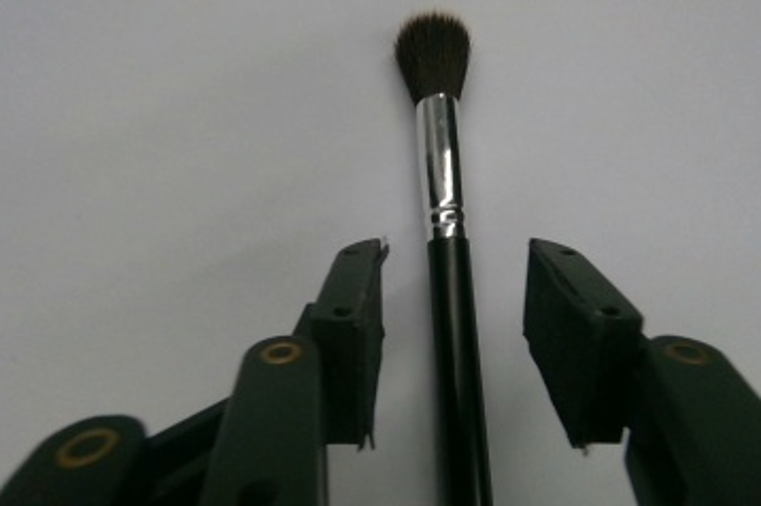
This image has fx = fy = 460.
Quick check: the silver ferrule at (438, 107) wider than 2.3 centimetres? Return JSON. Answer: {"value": false}
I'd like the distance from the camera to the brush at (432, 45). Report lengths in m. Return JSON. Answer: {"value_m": 0.148}
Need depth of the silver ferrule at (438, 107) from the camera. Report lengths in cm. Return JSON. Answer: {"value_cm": 13.5}
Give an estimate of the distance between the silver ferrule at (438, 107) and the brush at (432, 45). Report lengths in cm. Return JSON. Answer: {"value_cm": 2.8}
